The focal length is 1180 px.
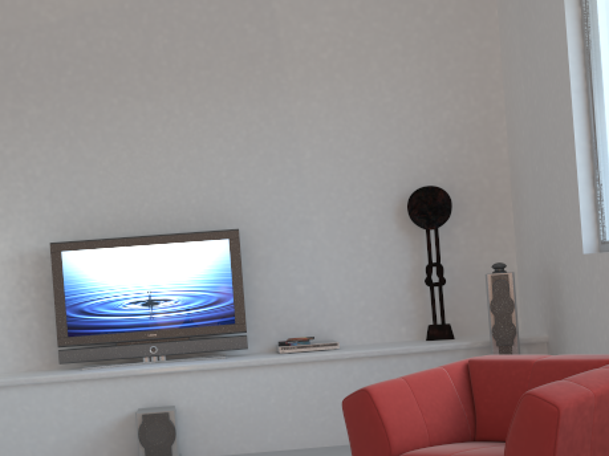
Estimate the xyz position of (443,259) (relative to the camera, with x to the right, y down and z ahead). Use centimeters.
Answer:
(104, 24, 887)

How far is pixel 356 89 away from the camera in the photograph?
885 cm

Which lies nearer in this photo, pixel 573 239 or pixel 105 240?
pixel 573 239

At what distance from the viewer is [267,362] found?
8.05m

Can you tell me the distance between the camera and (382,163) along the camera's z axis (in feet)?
29.0

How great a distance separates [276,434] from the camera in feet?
26.5

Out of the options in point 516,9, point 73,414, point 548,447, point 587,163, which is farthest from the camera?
point 516,9

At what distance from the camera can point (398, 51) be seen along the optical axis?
8906mm

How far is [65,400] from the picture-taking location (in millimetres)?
7951

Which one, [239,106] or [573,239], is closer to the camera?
[573,239]

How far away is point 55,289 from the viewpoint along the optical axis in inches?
328

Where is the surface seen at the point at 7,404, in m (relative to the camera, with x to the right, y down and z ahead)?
(-2.03, 1.21, 7.91)

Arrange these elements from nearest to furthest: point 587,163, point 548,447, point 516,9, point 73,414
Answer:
point 548,447 < point 587,163 < point 73,414 < point 516,9

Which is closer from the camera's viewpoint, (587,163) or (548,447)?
(548,447)

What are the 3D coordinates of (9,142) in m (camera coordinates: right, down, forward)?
(-2.16, -0.63, 8.59)

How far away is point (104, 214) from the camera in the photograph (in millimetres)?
8624

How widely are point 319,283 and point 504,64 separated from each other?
214 centimetres

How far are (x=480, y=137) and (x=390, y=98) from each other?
741mm

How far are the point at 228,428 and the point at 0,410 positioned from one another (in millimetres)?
1564

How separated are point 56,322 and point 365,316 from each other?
7.46ft

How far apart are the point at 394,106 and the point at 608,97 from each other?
80.4 inches

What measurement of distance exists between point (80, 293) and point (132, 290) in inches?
14.5

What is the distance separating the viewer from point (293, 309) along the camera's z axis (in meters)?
8.74
